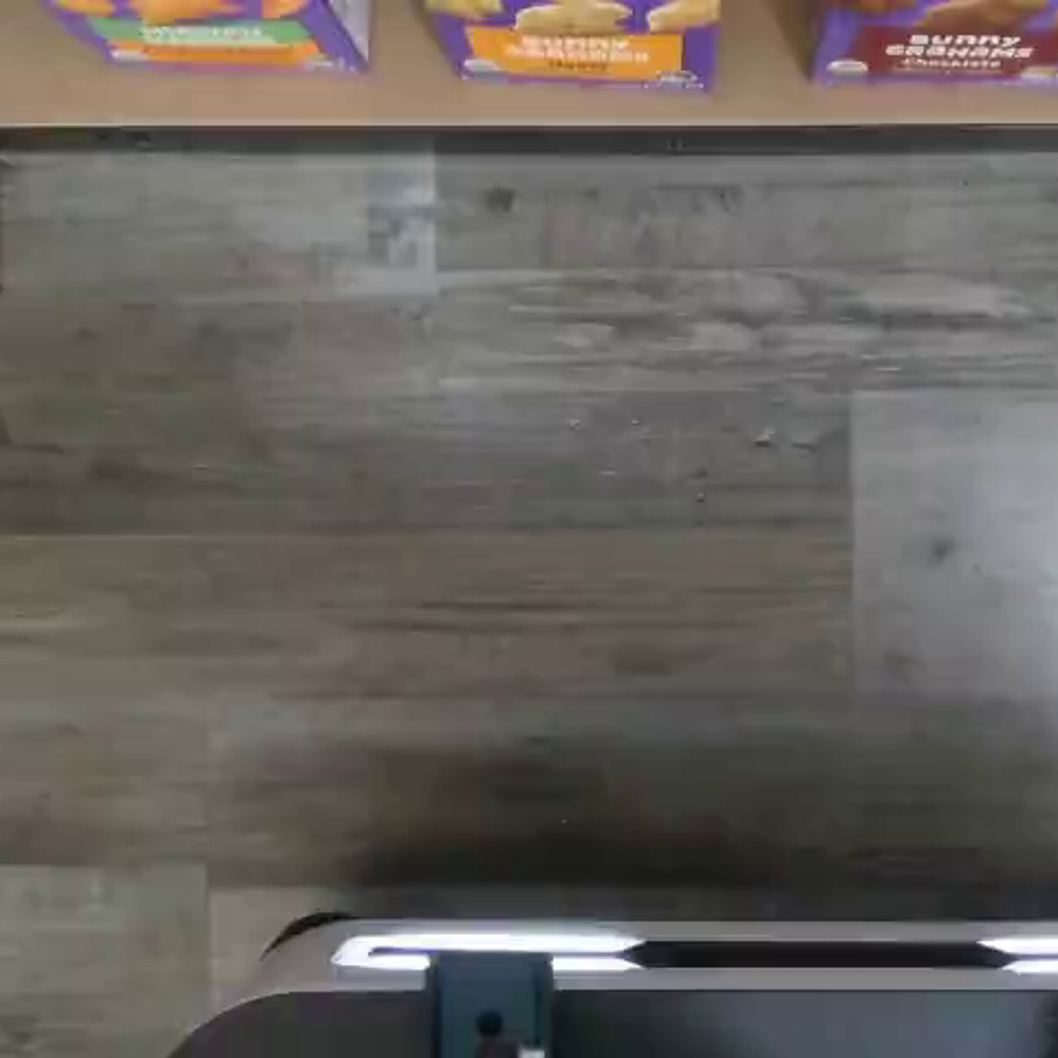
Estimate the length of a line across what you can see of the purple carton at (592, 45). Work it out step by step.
Real size ~ 13.8 cm
Edge pixels: (441, 45), (715, 45)
Size in the image = 715 - 441 = 274 px
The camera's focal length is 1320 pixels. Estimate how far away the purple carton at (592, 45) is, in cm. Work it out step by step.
Depth = focal length * real size / size in the image = 1320 * 13.8 / 274 = 66.5 cm
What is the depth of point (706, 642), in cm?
79.1
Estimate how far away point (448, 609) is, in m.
0.79
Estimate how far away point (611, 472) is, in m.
0.79
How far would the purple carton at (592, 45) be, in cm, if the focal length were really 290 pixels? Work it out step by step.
Depth = focal length * real size / size in the image = 290 * 13.8 / 274 = 14.6 cm
